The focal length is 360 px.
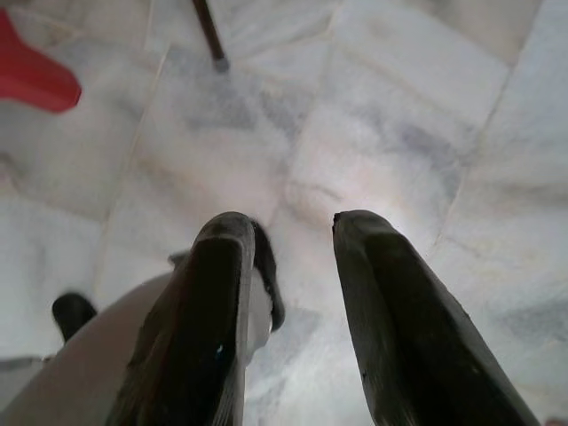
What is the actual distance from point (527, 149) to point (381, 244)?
680 mm

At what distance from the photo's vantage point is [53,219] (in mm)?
635

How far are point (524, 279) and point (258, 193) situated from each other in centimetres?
49.0

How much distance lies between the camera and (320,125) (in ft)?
2.023

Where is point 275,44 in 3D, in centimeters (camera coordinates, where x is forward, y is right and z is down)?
(61.2, -1.1, -27.9)

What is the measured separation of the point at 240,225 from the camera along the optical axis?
85 mm

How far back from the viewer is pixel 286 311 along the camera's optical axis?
63.3 cm

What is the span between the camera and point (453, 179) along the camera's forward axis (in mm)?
616

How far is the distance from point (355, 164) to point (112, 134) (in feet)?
1.404

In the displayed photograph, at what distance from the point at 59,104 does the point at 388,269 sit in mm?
691

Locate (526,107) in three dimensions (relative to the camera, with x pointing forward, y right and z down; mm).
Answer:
(606, 418, -170)

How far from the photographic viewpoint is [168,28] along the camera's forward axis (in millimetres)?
616

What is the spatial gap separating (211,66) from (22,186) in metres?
0.399

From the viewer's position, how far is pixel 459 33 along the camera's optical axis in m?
0.603

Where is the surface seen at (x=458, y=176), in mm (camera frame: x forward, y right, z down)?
(615, 305, -54)

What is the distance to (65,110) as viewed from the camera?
62.3 cm

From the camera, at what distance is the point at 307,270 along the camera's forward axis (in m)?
0.628

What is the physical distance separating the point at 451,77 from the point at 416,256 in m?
0.641
